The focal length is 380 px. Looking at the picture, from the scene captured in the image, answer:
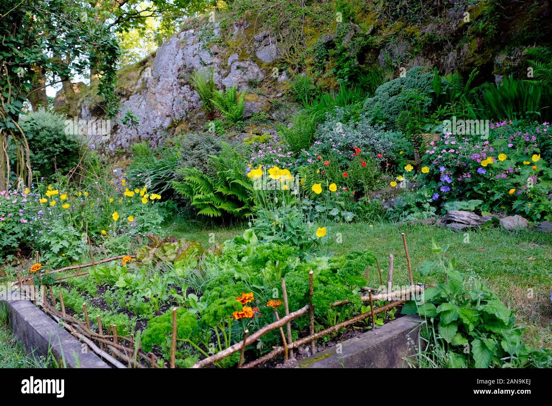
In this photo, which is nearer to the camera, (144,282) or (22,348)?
(22,348)

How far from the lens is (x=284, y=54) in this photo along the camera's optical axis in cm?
984

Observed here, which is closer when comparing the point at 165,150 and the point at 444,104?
the point at 444,104

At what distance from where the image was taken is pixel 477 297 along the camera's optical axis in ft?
6.01

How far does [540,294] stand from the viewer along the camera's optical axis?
248 cm

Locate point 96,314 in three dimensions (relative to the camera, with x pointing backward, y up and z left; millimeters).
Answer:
(-2416, -716, 1150)

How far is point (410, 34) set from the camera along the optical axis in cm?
789

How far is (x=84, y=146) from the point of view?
9.53 meters

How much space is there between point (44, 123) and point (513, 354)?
10.3 meters

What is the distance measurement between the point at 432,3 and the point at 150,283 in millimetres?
8065

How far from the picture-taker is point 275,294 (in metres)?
1.98

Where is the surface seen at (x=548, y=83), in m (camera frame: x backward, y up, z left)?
(-5.46, 1.72, -3.94)

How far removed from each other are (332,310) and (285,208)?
1.36 meters

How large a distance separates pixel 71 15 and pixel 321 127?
415 centimetres

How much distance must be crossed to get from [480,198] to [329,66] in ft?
18.1

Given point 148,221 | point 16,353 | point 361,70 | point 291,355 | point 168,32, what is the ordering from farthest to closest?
1. point 168,32
2. point 361,70
3. point 148,221
4. point 16,353
5. point 291,355

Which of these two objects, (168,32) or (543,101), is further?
(168,32)

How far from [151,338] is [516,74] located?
6989mm

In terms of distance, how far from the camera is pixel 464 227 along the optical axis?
4133mm

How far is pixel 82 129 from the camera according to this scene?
1104cm

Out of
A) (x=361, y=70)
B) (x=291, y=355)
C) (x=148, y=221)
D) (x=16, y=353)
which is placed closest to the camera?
(x=291, y=355)

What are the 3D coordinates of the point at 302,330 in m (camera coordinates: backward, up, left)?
(-2.01, -0.68, -0.14)

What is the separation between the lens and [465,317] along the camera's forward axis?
68.4 inches
